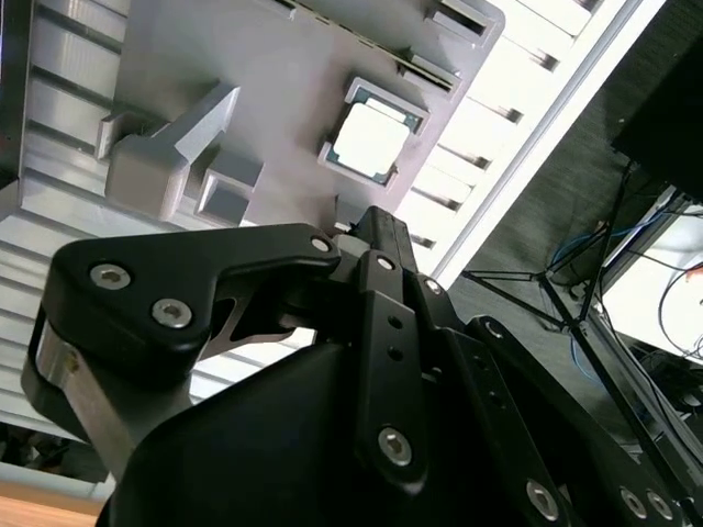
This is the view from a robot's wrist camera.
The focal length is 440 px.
How far apart are pixel column 661, row 317 and pixel column 553, row 15 in real space, point to point? approximately 139.8 cm
Find the depth of pixel column 613, row 85. approximately 109.4 cm
Could you figure out which of pixel column 661, row 317 and pixel column 553, row 15 is farther away? pixel column 661, row 317
